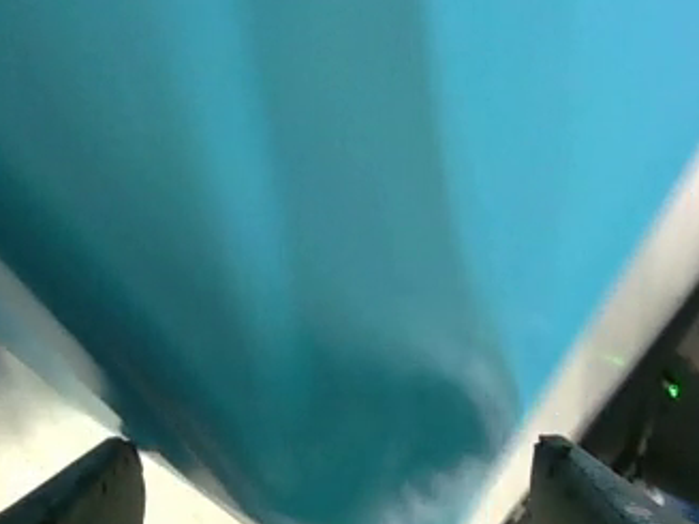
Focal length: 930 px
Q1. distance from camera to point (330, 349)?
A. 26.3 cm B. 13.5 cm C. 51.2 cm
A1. B

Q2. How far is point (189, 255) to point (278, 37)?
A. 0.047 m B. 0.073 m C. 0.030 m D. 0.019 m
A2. C

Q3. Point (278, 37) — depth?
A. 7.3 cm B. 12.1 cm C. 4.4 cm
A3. B

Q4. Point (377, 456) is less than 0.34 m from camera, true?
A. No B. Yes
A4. B

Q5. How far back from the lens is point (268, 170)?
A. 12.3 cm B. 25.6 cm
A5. A

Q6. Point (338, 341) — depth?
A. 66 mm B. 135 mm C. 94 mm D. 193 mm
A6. B

